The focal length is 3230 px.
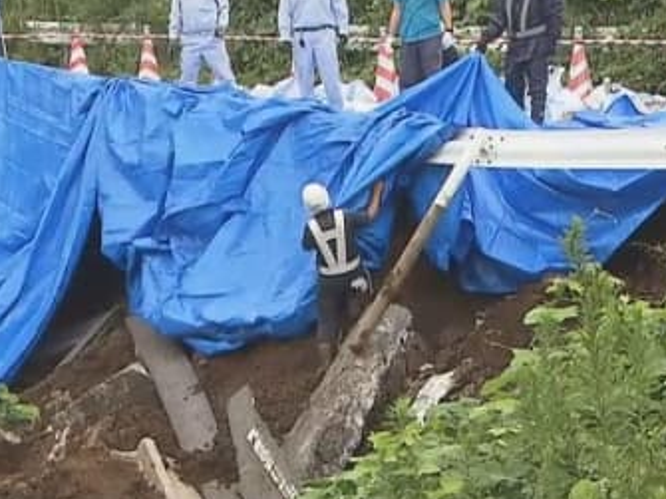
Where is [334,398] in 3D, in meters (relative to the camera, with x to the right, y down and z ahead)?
(0.01, 0.67, 14.60)

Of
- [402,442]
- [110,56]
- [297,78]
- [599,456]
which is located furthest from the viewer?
[110,56]

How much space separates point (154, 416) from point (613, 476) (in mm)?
9673

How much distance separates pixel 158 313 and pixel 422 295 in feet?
4.54

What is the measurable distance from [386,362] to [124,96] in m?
3.50

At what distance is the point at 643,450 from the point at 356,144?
9166 mm

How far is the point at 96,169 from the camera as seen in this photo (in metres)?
17.5

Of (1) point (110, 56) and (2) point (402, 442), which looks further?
(1) point (110, 56)

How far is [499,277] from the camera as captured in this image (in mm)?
15538

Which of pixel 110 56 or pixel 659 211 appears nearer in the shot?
pixel 659 211

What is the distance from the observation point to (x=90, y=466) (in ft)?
49.0

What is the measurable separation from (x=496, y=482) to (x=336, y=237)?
7139 millimetres

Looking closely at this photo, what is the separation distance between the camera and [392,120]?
15.8 metres

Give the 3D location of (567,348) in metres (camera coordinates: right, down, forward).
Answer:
(0.61, 0.26, 8.37)

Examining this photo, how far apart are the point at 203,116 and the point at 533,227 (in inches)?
92.1

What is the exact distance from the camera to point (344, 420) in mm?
14440

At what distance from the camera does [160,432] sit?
15.7 meters

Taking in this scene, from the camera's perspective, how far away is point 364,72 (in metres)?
28.7

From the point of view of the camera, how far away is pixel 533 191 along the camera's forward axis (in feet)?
51.1

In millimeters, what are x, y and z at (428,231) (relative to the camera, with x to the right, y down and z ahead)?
(444, -83, 15034)

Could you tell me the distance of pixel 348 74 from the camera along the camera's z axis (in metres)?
28.8

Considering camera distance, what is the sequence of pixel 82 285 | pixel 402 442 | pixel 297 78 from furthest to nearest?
pixel 297 78
pixel 82 285
pixel 402 442

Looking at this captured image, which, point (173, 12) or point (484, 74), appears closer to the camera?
point (484, 74)
